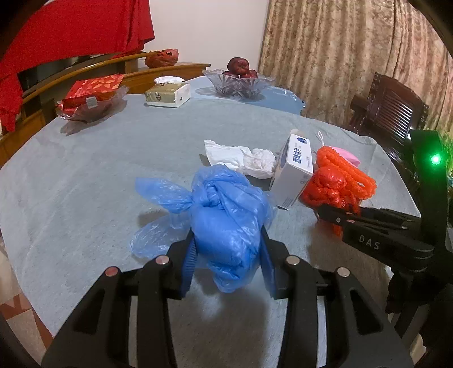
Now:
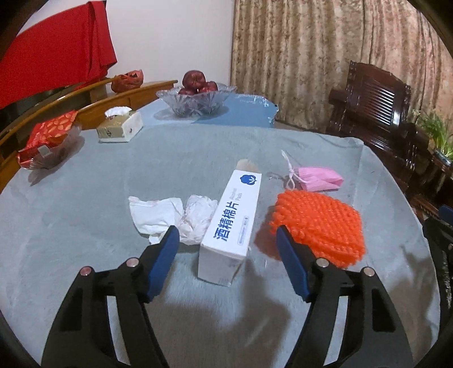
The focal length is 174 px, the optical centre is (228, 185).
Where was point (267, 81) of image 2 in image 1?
[293, 78]
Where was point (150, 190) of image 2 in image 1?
hidden
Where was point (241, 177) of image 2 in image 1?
[297, 138]
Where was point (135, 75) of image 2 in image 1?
[170, 53]
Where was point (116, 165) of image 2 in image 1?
[171, 123]
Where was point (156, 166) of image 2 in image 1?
[213, 128]
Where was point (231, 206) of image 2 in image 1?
[297, 150]
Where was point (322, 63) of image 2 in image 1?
[348, 70]
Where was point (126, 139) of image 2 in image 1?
[176, 105]
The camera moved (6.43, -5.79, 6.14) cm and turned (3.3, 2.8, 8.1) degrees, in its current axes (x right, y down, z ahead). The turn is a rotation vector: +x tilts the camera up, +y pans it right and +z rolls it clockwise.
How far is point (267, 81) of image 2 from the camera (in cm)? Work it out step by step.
Match in image 1: (293, 78)
Lens distortion: too large to triangulate
Depth ≈ 187.7 cm
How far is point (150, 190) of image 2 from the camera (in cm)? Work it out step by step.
Match in image 1: hidden, so can't triangulate
Depth ≈ 23.9 cm
